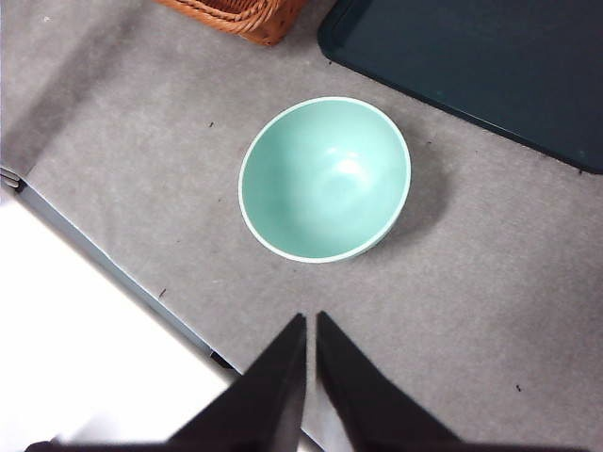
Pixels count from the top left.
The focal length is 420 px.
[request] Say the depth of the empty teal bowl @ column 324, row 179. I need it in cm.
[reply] 32.9 centimetres.
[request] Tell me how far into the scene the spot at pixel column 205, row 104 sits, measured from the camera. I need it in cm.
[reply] 40.5 centimetres.
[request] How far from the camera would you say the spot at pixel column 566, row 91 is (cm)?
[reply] 30.6 centimetres.
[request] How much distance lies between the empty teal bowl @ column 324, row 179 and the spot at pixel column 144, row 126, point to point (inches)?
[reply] 8.1 inches.
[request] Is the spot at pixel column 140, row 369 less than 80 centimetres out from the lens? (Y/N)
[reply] Y.
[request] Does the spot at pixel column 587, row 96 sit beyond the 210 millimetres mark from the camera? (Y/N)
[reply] Y.
